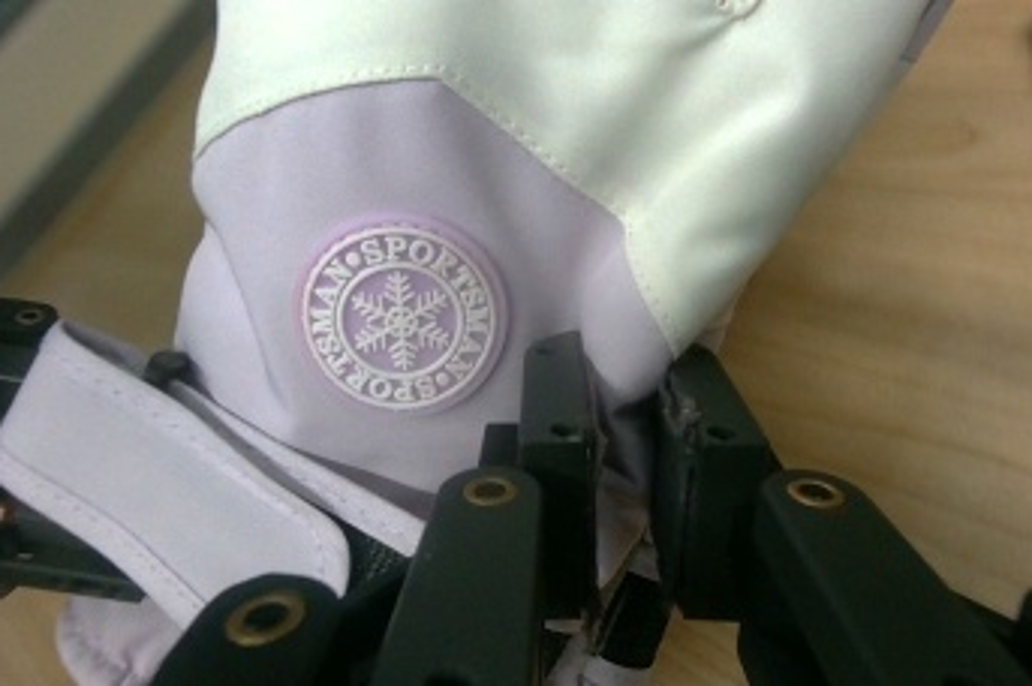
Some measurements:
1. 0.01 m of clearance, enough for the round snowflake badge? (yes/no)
no
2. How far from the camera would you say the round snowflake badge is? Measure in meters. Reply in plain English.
0.090 m from the camera.
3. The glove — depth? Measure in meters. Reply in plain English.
Maybe 0.081 m.
